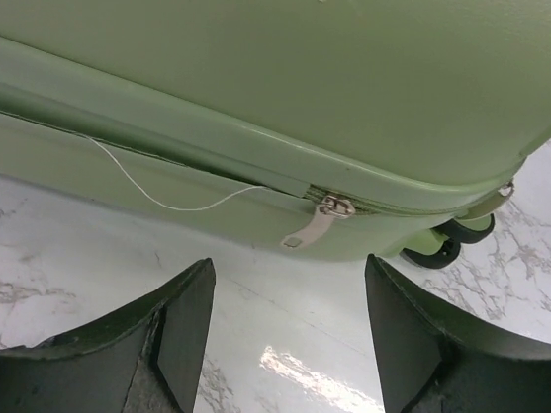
### Next: the spot at pixel <512, 211> or the spot at pixel <82, 73>, which is closer to the camera?
The spot at pixel <82, 73>.

### Which one is farther, camera-wise: the spot at pixel <103, 270> or the spot at pixel <452, 203>?
The spot at pixel <103, 270>.

### Would you say the spot at pixel <365, 113> lies more than 10 centimetres from where the camera is?
Yes.

